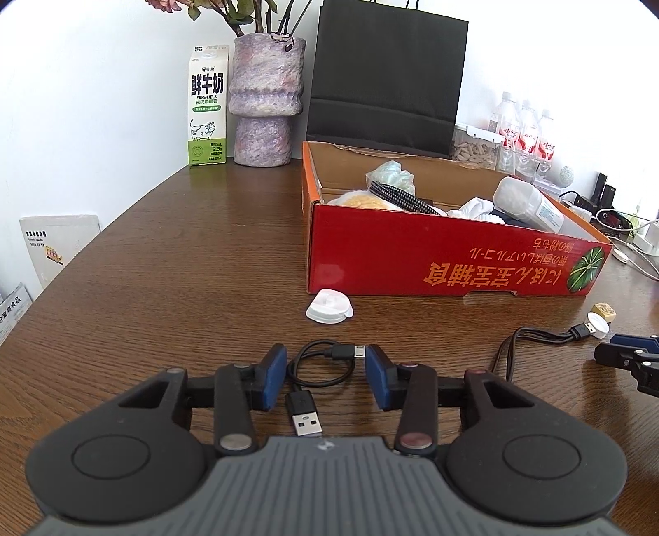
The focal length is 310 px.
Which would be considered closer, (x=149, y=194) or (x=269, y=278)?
(x=269, y=278)

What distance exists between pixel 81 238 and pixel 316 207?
2.906 ft

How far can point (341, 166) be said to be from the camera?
1.286ft

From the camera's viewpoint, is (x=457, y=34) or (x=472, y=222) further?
(x=457, y=34)

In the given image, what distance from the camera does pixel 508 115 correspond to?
0.51m

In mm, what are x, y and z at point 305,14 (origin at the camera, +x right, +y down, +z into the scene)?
(-43, -512, 438)

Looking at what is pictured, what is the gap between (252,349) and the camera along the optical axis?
179 millimetres

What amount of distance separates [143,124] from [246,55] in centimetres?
32.3

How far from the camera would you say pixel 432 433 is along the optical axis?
0.203 ft

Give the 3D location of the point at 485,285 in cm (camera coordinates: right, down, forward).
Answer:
(13.3, 0.8, 23.6)

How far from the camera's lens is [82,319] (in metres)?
0.17

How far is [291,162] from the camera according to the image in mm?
559

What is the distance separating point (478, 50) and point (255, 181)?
54.7 cm

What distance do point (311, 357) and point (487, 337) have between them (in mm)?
131

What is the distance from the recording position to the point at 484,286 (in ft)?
0.78

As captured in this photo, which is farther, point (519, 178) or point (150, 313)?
point (519, 178)

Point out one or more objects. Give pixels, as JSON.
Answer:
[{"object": "small looped black cable", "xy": [319, 373]}]

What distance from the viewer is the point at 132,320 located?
18.3 cm
